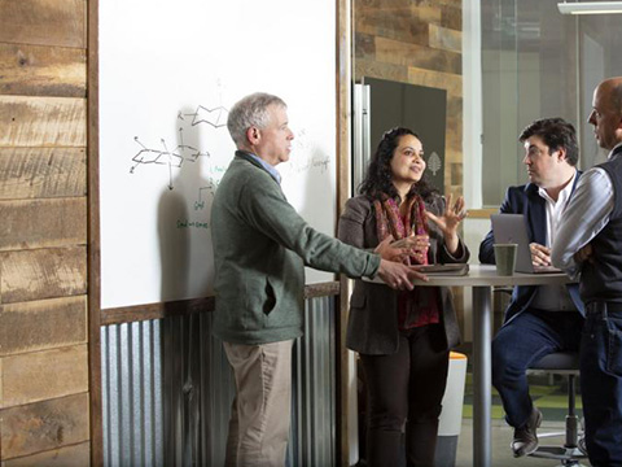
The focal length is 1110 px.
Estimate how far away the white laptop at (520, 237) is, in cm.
398.4
